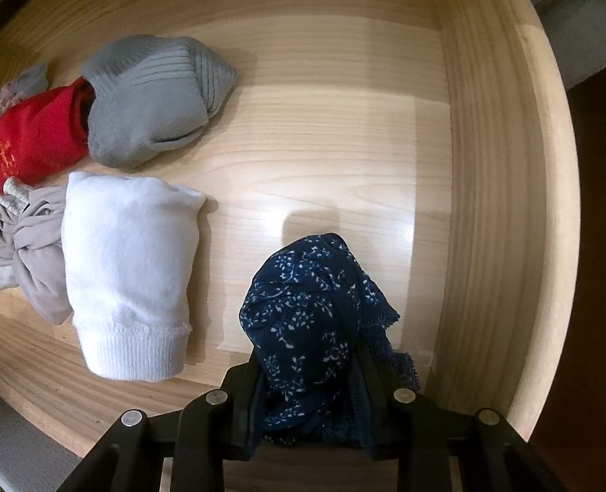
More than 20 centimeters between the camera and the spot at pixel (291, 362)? No.
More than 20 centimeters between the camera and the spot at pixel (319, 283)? No.
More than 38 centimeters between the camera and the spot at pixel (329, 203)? No.
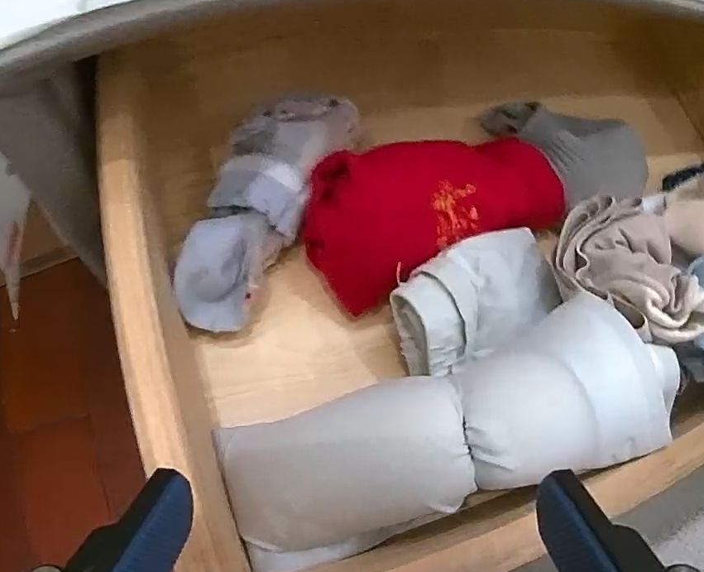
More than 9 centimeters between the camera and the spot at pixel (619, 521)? Yes.
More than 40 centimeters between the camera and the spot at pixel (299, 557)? No.
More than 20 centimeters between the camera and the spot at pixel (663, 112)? Yes.
